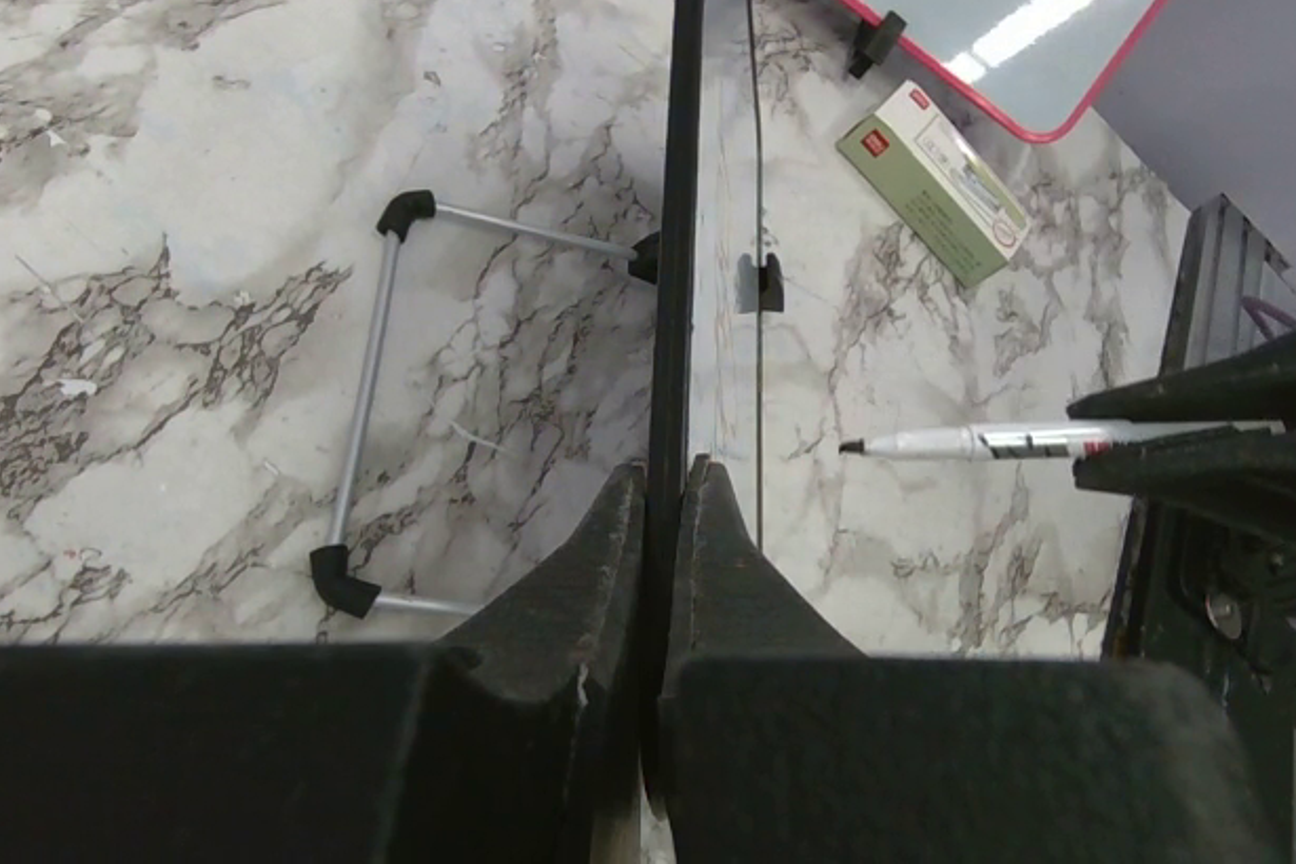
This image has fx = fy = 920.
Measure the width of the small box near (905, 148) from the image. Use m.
0.054
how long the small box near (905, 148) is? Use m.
0.106
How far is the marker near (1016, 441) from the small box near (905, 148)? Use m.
0.286
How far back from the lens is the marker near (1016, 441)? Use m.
0.240
